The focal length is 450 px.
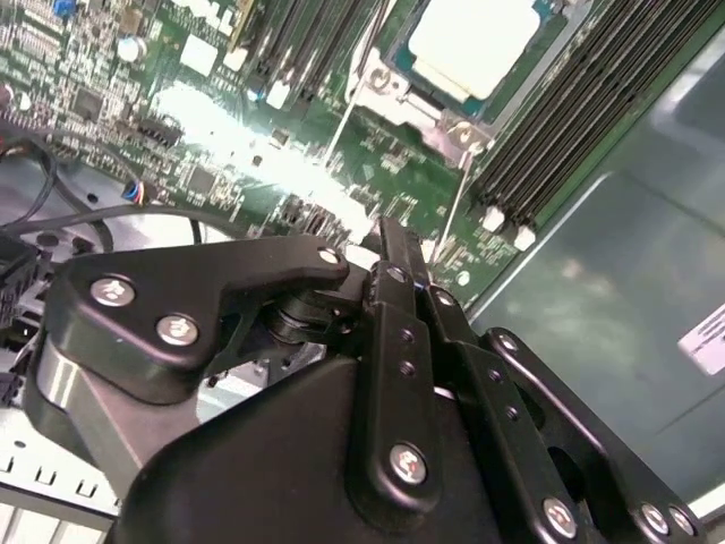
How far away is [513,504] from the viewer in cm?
6.7

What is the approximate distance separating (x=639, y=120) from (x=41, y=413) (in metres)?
0.250

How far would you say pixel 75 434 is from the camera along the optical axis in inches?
2.83

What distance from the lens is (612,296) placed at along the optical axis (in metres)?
0.181

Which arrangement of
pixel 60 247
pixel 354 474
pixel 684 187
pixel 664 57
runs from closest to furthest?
pixel 354 474
pixel 684 187
pixel 664 57
pixel 60 247

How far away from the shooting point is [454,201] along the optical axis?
0.758ft

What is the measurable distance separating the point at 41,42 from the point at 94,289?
0.187 metres

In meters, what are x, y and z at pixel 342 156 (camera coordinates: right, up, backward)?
(-0.009, 0.055, -0.219)

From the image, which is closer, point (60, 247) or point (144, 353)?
point (144, 353)

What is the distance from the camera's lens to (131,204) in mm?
218

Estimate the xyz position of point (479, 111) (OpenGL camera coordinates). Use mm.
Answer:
(55, 72, -205)

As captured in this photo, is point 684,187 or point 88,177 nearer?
point 684,187

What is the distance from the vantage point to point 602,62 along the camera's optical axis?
0.645ft

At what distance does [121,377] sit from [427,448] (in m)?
0.046

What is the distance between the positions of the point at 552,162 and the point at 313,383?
188 mm

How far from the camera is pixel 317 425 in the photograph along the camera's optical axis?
0.229ft

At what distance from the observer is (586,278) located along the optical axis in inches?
7.80

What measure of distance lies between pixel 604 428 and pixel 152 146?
215 millimetres

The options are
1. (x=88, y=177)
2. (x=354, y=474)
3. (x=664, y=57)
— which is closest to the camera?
(x=354, y=474)

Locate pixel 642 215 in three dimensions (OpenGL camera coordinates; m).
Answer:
(0.118, 0.023, -0.186)

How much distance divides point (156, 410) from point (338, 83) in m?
0.172

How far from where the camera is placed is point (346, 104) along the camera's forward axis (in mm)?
206
